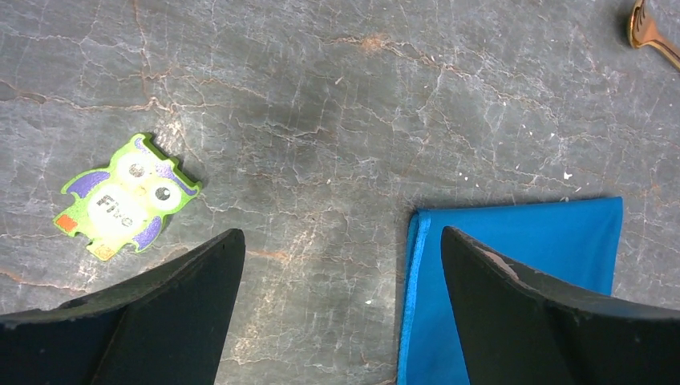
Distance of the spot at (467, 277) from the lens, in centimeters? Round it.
Around 12 centimeters.
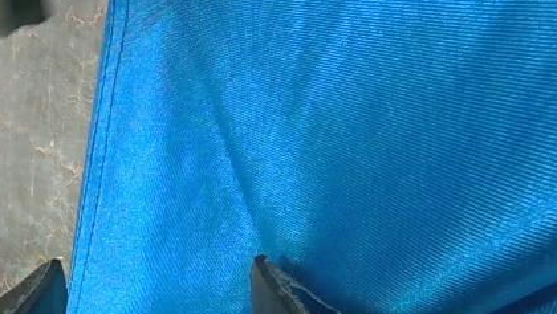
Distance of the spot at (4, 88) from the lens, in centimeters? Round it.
Around 32 centimeters.
